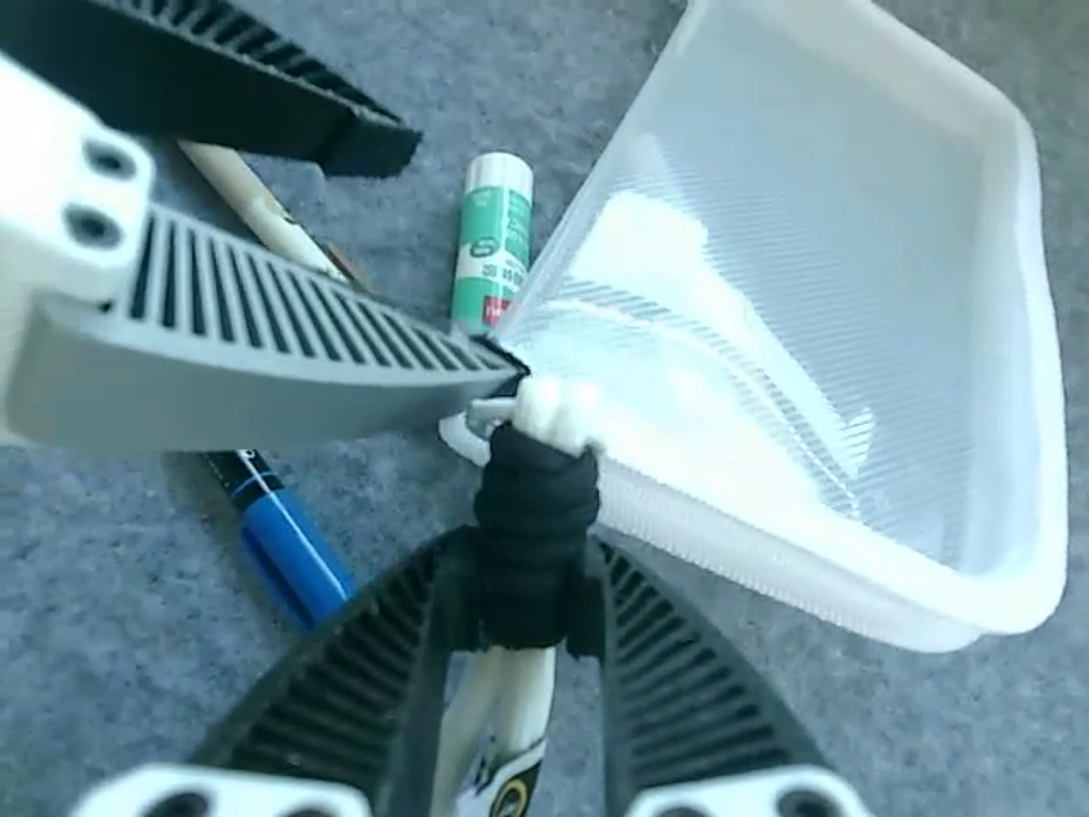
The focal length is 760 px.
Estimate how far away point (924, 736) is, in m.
0.183
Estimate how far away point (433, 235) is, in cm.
22.1
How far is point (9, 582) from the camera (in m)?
0.167
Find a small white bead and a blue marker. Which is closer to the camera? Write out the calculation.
Small white bead: pixel (548, 411), depth ≈ 10.7 cm
Blue marker: pixel (281, 545), depth ≈ 16.9 cm
Compare the depths: 10.7 < 16.9
Answer: small white bead
